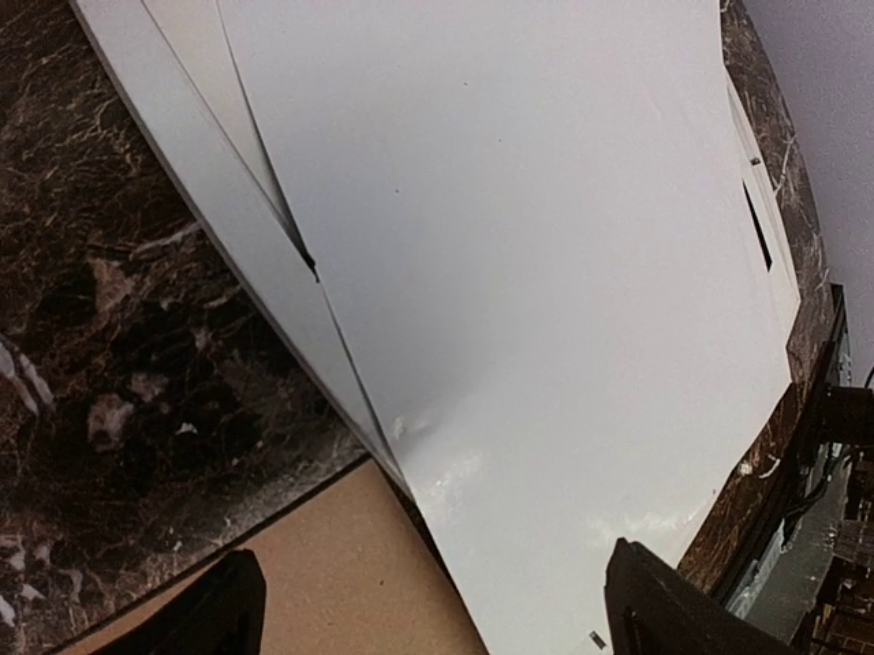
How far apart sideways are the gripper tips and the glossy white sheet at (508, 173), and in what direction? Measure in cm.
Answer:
right 2.8
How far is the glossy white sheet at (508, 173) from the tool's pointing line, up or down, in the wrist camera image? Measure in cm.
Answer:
up 7.2
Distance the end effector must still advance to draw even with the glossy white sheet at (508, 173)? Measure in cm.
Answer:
11.3
